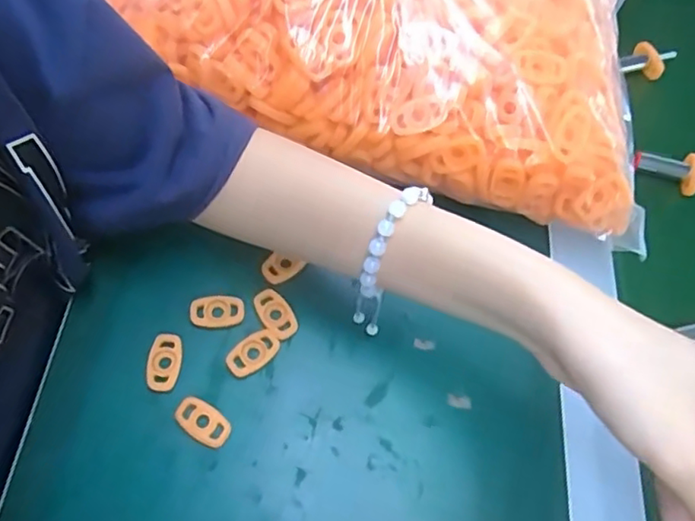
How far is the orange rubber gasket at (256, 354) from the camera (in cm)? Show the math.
Opposite edges: (231, 374), (273, 334)
Physical size ≈ 3.4 cm
Size in the image = sqrt((273 - 231)^2 + (374 - 334)^2) = 58 px
Focal length ≈ 600 px
Distance from the camera = focal length * physical size / size in the image = 600 * 3.4 / 58 = 35.2 cm
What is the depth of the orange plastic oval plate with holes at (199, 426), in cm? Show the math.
Opposite edges: (180, 403), (226, 442)
Physical size ≈ 3.4 cm
Size in the image = sqrt((226 - 180)^2 + (442 - 403)^2) = 60 px
Distance from the camera = focal length * physical size / size in the image = 600 * 3.4 / 60 = 34.0 cm
